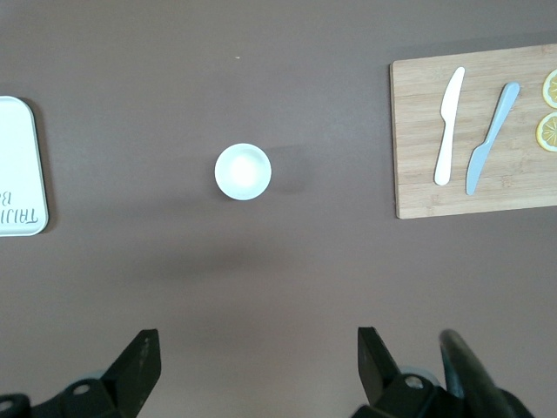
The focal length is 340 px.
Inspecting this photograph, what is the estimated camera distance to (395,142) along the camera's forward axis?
1.679 ft

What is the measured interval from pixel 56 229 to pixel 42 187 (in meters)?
0.07

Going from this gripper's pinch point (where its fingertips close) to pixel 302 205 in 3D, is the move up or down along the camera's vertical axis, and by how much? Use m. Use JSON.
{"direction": "up", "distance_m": 0.067}

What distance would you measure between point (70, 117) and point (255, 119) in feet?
0.96

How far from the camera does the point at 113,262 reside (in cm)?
56.3

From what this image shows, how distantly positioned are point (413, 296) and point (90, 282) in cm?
54.8

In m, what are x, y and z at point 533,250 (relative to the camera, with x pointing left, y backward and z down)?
(-0.414, -0.544, 0.065)

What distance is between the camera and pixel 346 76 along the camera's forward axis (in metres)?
0.51

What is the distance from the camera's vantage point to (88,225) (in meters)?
0.55

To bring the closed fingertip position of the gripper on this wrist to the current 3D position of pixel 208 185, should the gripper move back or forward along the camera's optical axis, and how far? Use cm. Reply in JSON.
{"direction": "forward", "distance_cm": 37.5}

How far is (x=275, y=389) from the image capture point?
0.59 m

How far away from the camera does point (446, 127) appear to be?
0.50 meters

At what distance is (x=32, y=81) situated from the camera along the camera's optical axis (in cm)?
51.8

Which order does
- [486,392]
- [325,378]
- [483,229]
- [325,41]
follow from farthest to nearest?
[325,378]
[483,229]
[325,41]
[486,392]

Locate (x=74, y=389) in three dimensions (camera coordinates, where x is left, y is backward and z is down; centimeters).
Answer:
(6.3, -10.2, 5.5)

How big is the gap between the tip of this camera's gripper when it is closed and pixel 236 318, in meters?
0.43

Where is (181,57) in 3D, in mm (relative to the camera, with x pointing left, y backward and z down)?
(150, -508, -233)

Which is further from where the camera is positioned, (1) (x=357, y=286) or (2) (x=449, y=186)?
(1) (x=357, y=286)

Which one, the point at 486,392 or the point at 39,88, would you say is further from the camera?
the point at 39,88

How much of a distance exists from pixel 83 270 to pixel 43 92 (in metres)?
0.29

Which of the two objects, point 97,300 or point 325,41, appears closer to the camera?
point 325,41

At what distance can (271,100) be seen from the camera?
51.6 centimetres

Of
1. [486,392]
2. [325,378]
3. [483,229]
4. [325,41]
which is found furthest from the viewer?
[325,378]

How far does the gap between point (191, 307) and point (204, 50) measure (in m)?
0.41

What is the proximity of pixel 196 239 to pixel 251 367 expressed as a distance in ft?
0.81

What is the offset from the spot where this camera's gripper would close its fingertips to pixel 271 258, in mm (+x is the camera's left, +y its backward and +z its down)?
(3, -392, 19)

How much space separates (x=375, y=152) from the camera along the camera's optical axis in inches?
20.66
